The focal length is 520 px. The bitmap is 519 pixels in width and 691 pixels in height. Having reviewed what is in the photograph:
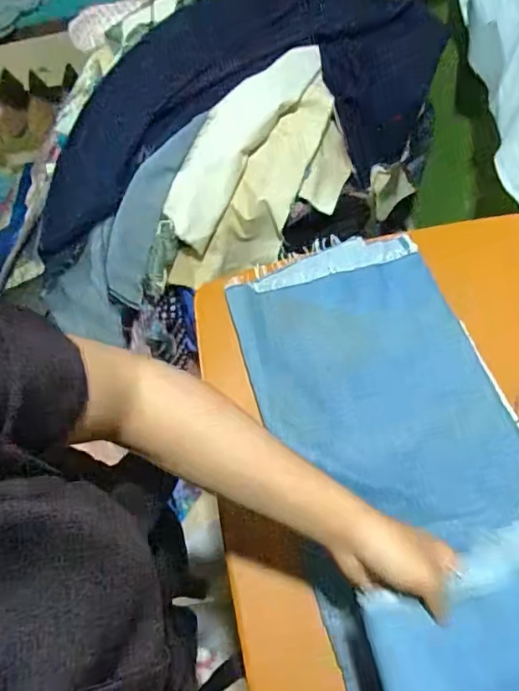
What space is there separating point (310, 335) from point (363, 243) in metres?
0.146

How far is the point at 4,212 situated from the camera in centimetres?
160.5

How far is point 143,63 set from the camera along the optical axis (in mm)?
864

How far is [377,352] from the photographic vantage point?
62.9 centimetres

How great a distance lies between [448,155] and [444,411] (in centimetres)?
79.8

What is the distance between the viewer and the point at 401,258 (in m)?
0.662

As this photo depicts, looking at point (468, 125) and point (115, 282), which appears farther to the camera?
point (468, 125)

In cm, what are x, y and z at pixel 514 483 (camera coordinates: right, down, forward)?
(27.4, 14.8, 56.2)

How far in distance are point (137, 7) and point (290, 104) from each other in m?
0.317

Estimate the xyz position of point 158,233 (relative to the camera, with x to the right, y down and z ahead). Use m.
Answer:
(-0.170, -0.188, 0.878)

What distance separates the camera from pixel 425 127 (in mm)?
1062

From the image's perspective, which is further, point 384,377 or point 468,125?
point 468,125

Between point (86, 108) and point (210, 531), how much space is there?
972 millimetres

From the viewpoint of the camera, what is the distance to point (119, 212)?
0.921 metres

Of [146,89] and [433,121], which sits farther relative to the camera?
[433,121]

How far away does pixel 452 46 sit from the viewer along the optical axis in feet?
3.194

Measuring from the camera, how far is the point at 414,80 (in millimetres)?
947

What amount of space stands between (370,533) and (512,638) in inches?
5.70

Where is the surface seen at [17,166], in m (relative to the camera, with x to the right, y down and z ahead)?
(-0.785, -0.582, 1.693)

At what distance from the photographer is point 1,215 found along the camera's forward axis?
5.208 ft

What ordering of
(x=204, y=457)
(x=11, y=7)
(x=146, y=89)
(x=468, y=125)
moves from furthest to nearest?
(x=468, y=125) → (x=11, y=7) → (x=146, y=89) → (x=204, y=457)

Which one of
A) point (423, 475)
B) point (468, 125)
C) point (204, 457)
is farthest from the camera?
point (468, 125)

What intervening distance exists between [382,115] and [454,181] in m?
0.344
